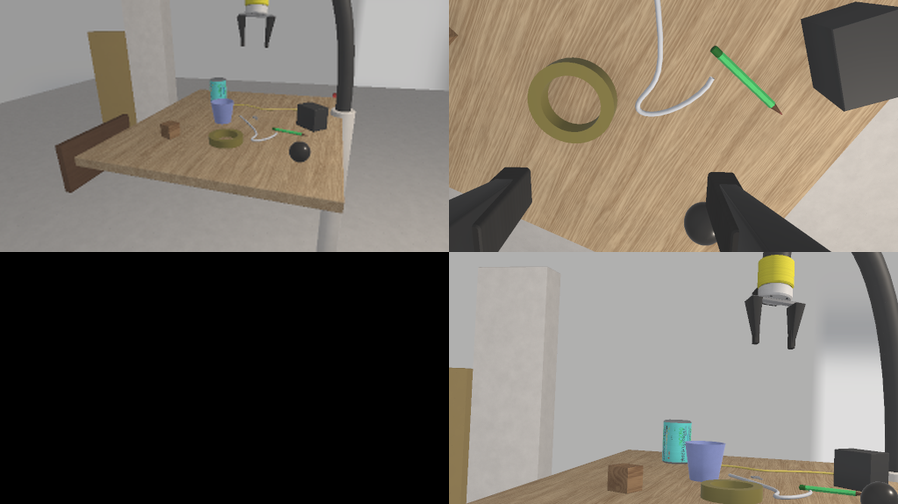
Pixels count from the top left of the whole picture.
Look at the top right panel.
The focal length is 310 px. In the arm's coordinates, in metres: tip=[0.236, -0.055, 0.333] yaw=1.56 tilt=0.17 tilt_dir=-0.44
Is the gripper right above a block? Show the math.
Block: pixel (857, 54)
Where the gripper would land: (657, 45)
Offset right in the picture ≈ 0.192 m
Offset up in the picture ≈ 0.015 m (measured in the arm's xy plane; from this camera angle, the point appears below the landing spot)
Picture right, in the arm's axes = (cos(yaw), sin(yaw)) = (cos(1.56), sin(1.56)) = (0.011, 1.000)
Picture up, in the arm's axes = (-sin(yaw), cos(yaw)) = (-1.000, 0.011)
Move = offset right × picture right + offset up × picture up = 0.192 × (0.011, 1.000) + 0.015 × (-1.000, 0.011) = (-0.013, 0.192) m
New position = tip + move = (0.236, -0.055) + (-0.013, 0.192) = (0.223, 0.137) m
Distance to move = √((-0.013)² + 0.192²) = 0.192 m
Lined up (within 0.02 m)? 0.192 ≥ 0.02, so no
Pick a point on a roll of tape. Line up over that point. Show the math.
Roll of tape: pixel (553, 120)
Where the gripper would land: (657, 45)
Offset right in the picture ≈ -0.132 m
Offset up in the picture ≈ -0.102 m
Picture right, in the arm's axes = (cos(yaw), sin(yaw)) = (cos(1.56), sin(1.56)) = (0.011, 1.000)
Picture up, in the arm's axes = (-sin(yaw), cos(yaw)) = (-1.000, 0.011)
Move = offset right × picture right + offset up × picture up = -0.132 × (0.011, 1.000) + (-0.102) × (-1.000, 0.011) = (0.101, -0.133) m
New position = tip + move = (0.236, -0.055) + (0.101, -0.133) = (0.337, -0.188) m
Distance to move = √(0.101² + (-0.133)²) = 0.167 m
Lined up to begin with (within 0.02 m)? 0.167 ≥ 0.02, so no
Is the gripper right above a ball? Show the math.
Ball: pixel (699, 225)
Where the gripper would land: (657, 45)
Offset right in the picture ≈ 0.065 m
Offset up in the picture ≈ -0.227 m
Picture right, in the arm's axes = (cos(yaw), sin(yaw)) = (cos(1.56), sin(1.56)) = (0.011, 1.000)
Picture up, in the arm's axes = (-sin(yaw), cos(yaw)) = (-1.000, 0.011)
Move = offset right × picture right + offset up × picture up = 0.065 × (0.011, 1.000) + (-0.227) × (-1.000, 0.011) = (0.228, 0.063) m
New position = tip + move = (0.236, -0.055) + (0.228, 0.063) = (0.464, 0.008) m
Distance to move = √(0.228² + 0.063²) = 0.237 m
Lined up (within 0.02 m)? 0.237 ≥ 0.02, so no
